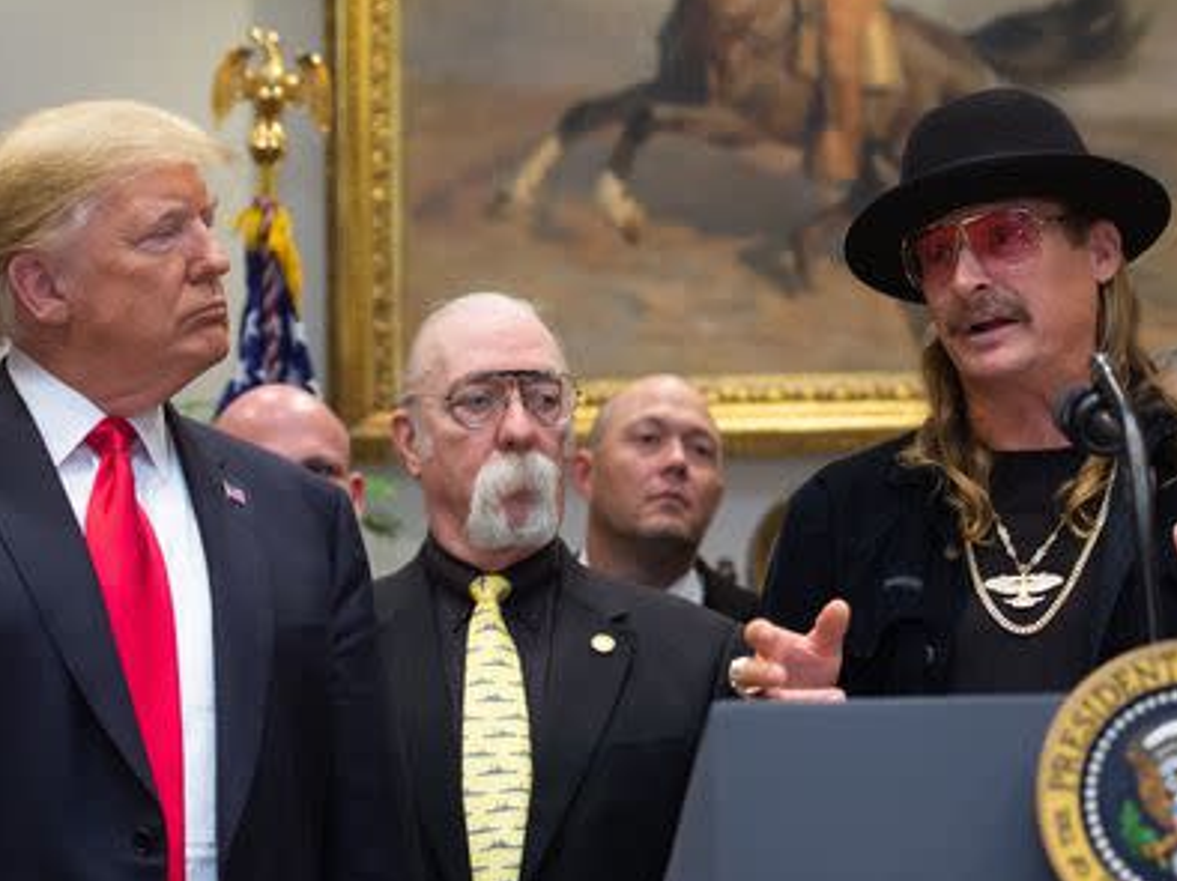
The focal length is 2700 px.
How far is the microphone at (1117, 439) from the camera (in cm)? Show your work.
Edge pixels: (1062, 397), (1158, 639)
Real size parallel to the image plane ≈ 28.2 cm
Apparent size = √((1158 − 1062)² + (639 − 397)²) = 260 px
Depth = focal length × real size ÷ apparent size = 2700 × 28.2 ÷ 260 = 292.8 cm
